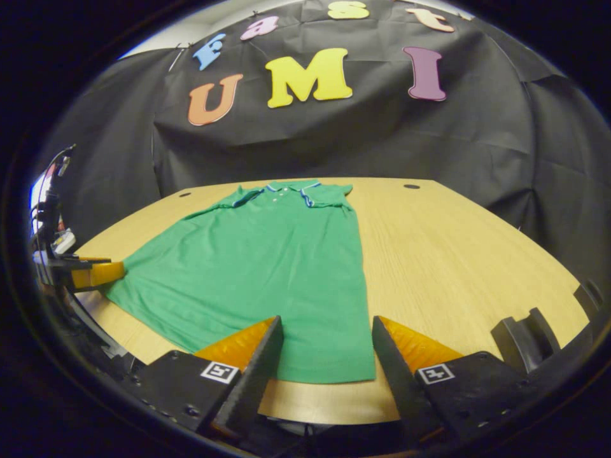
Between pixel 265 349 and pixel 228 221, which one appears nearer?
pixel 265 349

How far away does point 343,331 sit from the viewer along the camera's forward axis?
0.471 feet

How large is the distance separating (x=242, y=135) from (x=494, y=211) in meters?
1.081

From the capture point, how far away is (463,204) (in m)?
0.397

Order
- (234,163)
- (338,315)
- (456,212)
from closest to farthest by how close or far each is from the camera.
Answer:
(338,315)
(456,212)
(234,163)

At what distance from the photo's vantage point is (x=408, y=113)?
56.6 cm

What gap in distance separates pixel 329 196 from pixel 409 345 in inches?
16.94

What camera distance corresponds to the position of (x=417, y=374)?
0.056 meters

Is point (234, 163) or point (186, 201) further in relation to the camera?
point (234, 163)

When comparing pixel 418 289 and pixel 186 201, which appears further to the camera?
pixel 186 201

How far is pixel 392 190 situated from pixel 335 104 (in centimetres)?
44.9

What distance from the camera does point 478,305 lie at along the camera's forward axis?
13.2 cm

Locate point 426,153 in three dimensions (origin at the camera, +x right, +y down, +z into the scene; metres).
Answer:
(0.449, -0.335, 0.627)

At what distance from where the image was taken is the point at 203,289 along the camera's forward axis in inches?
8.19

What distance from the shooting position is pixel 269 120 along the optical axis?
727mm

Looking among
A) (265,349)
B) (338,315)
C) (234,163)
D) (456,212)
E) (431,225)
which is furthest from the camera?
(234,163)

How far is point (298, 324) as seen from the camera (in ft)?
0.515

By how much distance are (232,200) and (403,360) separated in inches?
21.97

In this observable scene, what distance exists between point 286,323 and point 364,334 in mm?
67

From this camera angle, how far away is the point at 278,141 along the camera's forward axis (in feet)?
2.503

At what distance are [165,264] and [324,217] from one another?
0.292 meters

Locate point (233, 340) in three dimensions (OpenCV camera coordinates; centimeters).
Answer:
(-4.8, 7.8, 10.4)

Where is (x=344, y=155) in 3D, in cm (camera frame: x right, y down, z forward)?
(14.3, -32.6, 73.4)
